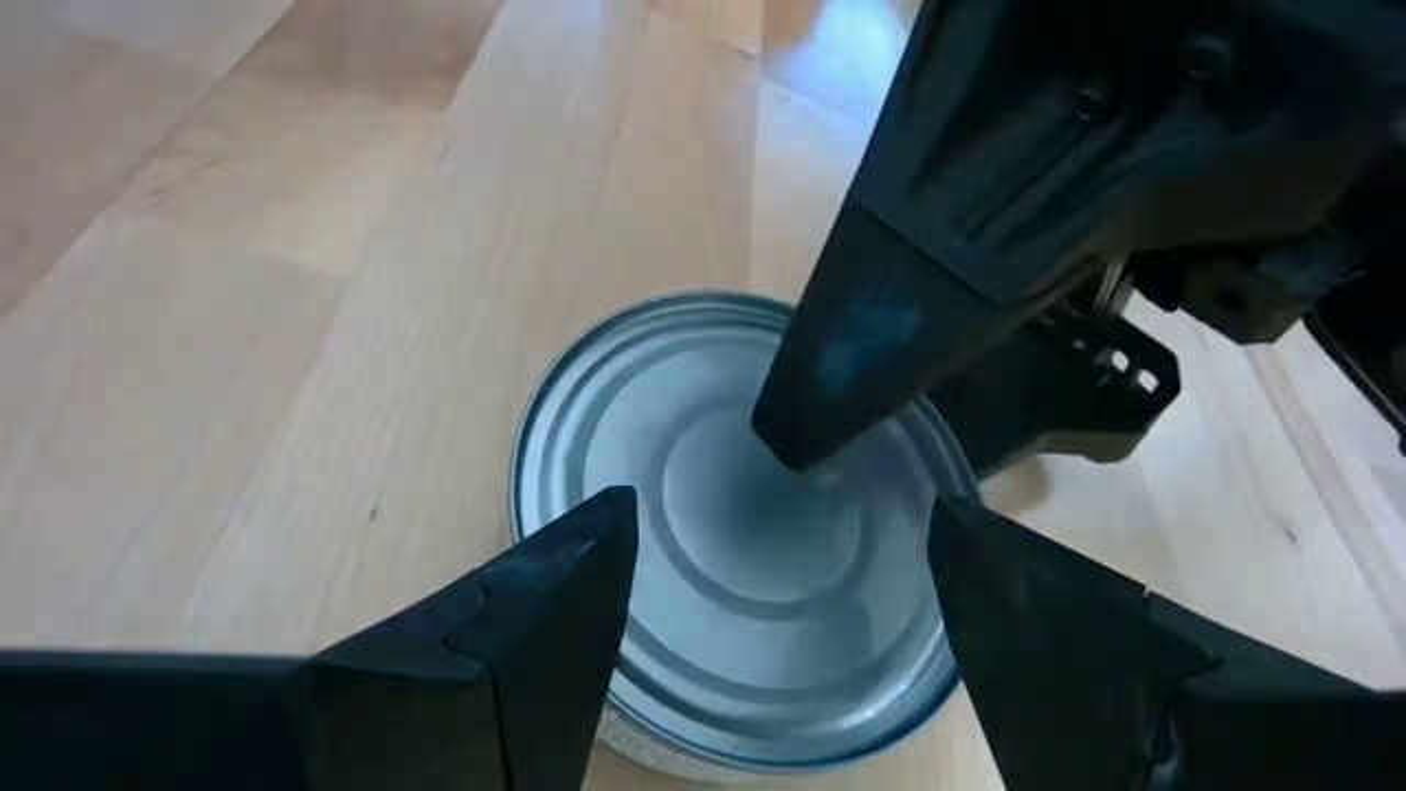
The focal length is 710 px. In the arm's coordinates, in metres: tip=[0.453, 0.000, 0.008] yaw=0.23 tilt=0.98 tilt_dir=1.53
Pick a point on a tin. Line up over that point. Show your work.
Tin: pixel (737, 528)
Where the gripper would land: (762, 538)
Offset right in the picture ≈ -0.004 m
Offset up in the picture ≈ 0.001 m
Picture right, in the arm's axes = (cos(yaw), sin(yaw)) = (cos(0.23), sin(0.23)) = (0.974, 0.228)
Picture up, in the arm's axes = (-sin(yaw), cos(yaw)) = (-0.228, 0.974)
Move = offset right × picture right + offset up × picture up = -0.004 × (0.974, 0.228) + 0.001 × (-0.228, 0.974) = (-0.004, 0.000) m
Goal = tip + move = (0.453, 0.000) + (-0.004, 0.000) = (0.449, 0.000) m
Distance to move = √((-0.004)² + 0.000²) = 0.004 m
Lined up to begin with (within 0.02 m)? 0.004 < 0.02, so yes
